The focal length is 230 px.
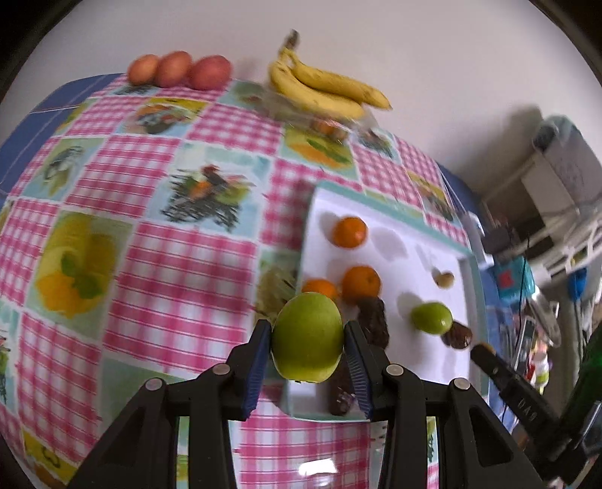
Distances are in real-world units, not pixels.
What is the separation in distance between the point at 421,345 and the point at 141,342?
27.9 centimetres

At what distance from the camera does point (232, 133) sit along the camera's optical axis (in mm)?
257

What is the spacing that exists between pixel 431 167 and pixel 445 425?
0.543 meters

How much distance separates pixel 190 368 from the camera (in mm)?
148

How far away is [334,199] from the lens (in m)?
0.258

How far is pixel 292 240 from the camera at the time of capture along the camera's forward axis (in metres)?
0.228

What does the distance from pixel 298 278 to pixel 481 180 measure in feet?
2.235

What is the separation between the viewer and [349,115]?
29.4cm

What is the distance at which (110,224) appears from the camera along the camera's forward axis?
162 mm

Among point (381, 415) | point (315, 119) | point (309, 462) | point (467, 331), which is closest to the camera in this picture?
point (381, 415)

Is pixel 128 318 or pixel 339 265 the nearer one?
pixel 128 318

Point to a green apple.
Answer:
[307,337]

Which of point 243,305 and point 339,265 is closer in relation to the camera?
point 243,305

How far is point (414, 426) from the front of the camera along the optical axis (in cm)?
4.6

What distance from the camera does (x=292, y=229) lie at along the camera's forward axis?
0.769ft

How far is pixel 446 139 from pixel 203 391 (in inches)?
25.01

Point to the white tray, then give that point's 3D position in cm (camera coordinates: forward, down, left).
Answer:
(421, 361), at (22.2, 11.0, -13.3)

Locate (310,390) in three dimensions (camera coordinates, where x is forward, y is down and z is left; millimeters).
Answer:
(172, 104, -5)

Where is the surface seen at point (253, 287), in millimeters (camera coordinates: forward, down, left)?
(195, 19, 45)
